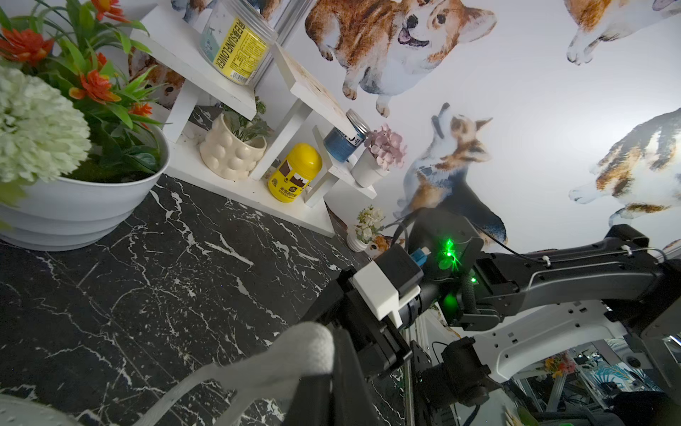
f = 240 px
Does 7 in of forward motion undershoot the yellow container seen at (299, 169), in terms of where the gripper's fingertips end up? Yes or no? yes
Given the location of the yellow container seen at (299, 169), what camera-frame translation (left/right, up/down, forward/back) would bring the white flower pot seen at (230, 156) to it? 4.3 in right / 0.5 in down / 2.7 in forward
